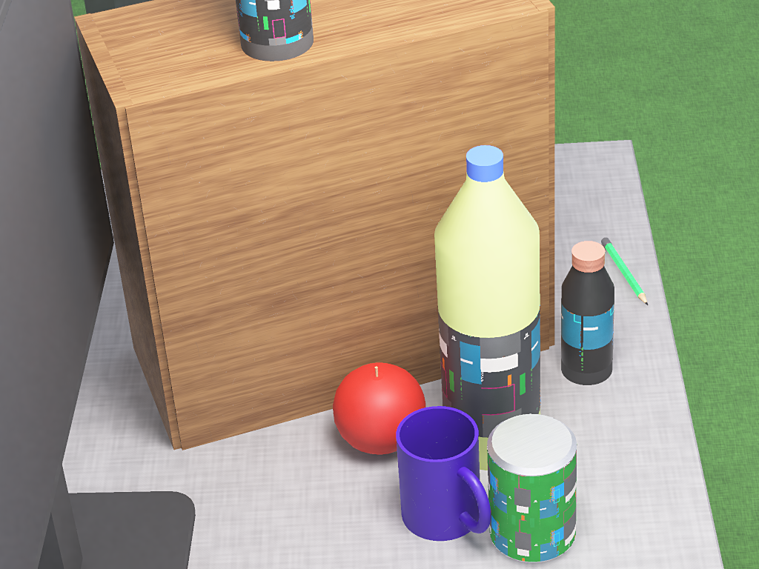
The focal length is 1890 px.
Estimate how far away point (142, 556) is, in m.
1.620
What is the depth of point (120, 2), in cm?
323.1
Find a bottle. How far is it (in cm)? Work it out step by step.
Location: (488, 299)
Edge pixels: (438, 308), (539, 307)
Size in pixels = √((539 - 438)² + (308 - 307)²) = 101 px
Physical size ≈ 8.6 cm
Depth = focal length × physical size / size in pixels = 1890 × 8.6 / 101 = 160.9 cm
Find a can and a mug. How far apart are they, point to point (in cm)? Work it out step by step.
Can: at (532, 487), depth ≈ 154.2 cm
Mug: at (441, 484), depth ≈ 158.7 cm
Difference in the image plane ≈ 7.3 cm
Depth difference = 158.7 - 154.2 = 4.5 cm
Straight-line distance = √(difference in the image plane² + depth difference²) = √(7.3² + 4.5²) = 8.6 cm
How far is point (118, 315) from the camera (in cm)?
190.0
